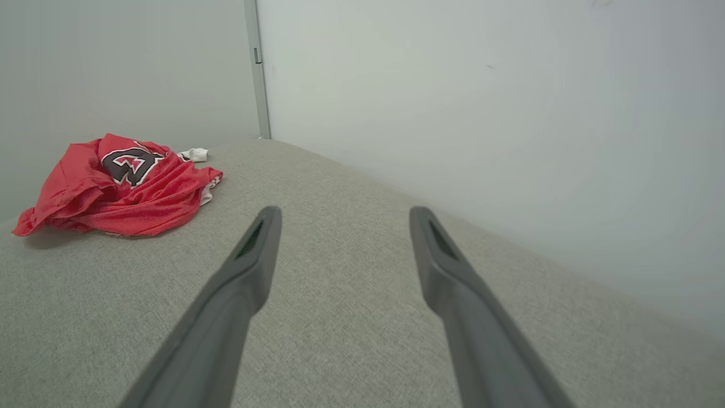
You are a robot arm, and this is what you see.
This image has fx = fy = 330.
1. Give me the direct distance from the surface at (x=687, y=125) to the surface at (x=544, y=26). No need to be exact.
Straight line: 20 centimetres.
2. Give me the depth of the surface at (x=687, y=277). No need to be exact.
Close to 41 centimetres.
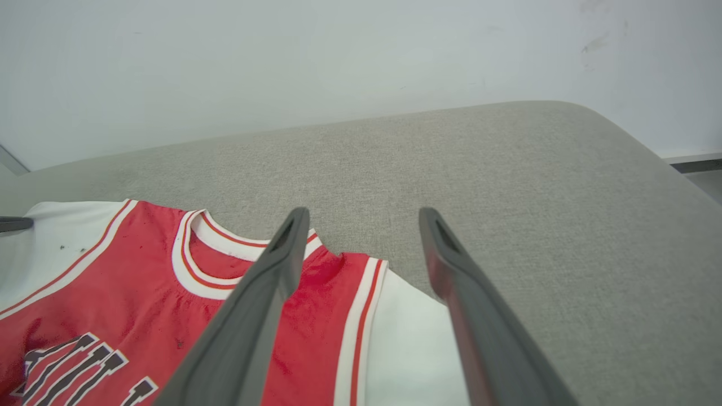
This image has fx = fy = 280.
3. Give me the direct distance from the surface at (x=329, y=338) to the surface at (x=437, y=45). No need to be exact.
Straight line: 53 centimetres.
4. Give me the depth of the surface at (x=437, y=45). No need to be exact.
Close to 51 centimetres.
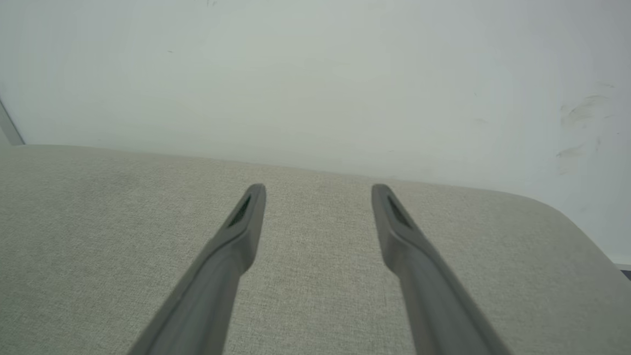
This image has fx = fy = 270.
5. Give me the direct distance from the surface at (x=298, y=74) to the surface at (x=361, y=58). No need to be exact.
Straight line: 13 centimetres.
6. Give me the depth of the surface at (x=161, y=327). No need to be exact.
Close to 6 centimetres.
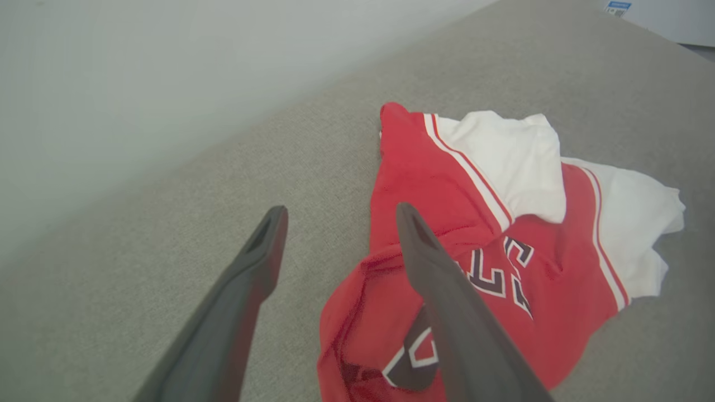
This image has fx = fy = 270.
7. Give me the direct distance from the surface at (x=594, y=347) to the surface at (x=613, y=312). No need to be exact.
Straight line: 3 centimetres.
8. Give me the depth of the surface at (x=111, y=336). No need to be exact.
Close to 23 centimetres.
